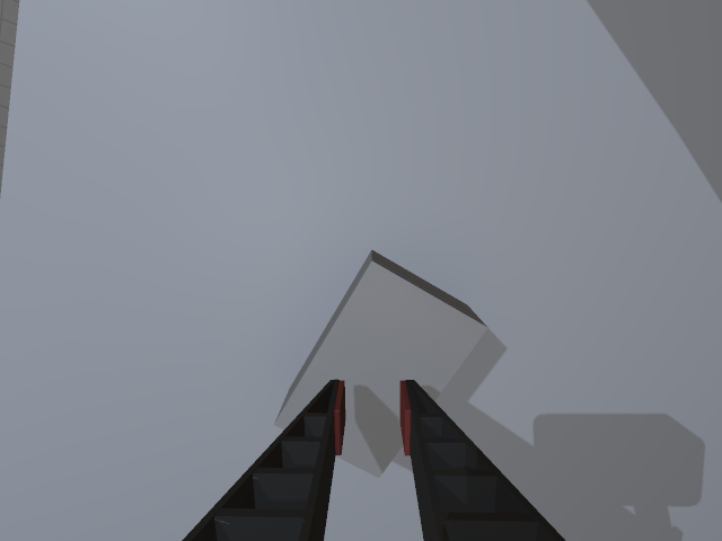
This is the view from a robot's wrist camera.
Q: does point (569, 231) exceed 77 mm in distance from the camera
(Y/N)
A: Y
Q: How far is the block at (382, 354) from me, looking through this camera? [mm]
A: about 136 mm
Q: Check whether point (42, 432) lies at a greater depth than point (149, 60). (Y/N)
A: Y
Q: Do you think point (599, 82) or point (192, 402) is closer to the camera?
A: point (599, 82)
